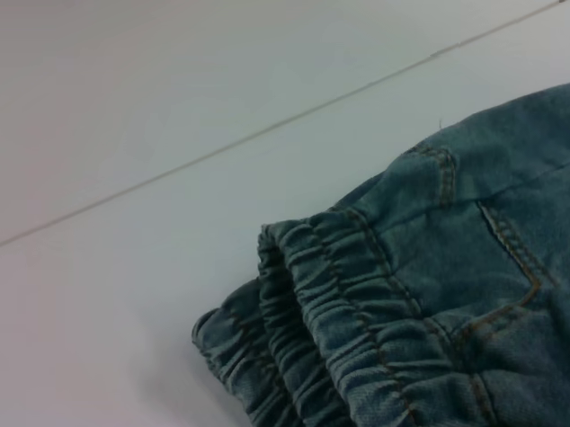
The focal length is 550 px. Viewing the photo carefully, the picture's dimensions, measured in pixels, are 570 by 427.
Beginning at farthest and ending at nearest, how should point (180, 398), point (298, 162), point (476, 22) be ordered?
point (476, 22) → point (298, 162) → point (180, 398)

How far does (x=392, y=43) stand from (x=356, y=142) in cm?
12.9

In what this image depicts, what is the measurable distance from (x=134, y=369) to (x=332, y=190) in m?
0.146

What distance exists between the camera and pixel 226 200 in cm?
32.8

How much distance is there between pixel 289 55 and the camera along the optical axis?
0.441 meters

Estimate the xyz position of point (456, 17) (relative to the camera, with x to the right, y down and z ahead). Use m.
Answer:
(0.141, -0.161, 0.457)

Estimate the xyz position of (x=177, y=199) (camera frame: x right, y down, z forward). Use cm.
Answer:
(-6.6, -0.9, 33.5)

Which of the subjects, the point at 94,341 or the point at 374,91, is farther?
the point at 374,91

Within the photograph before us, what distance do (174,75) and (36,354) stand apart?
0.252 metres

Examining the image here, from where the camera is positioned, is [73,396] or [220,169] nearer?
[73,396]

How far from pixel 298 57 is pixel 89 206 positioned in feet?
0.665

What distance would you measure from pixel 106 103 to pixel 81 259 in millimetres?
163

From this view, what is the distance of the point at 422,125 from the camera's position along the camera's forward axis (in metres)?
0.354

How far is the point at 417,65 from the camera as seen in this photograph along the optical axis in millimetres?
406

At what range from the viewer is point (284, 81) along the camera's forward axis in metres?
0.414

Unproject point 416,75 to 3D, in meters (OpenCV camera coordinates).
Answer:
(0.094, -0.099, 0.396)

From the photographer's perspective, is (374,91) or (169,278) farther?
(374,91)

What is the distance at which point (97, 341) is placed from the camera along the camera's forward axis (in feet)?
0.893

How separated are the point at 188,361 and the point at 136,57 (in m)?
0.311

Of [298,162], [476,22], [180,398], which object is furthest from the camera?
[476,22]

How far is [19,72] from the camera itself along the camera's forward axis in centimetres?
48.5

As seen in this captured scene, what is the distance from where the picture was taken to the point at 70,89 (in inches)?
17.78

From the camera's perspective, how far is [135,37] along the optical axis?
506mm
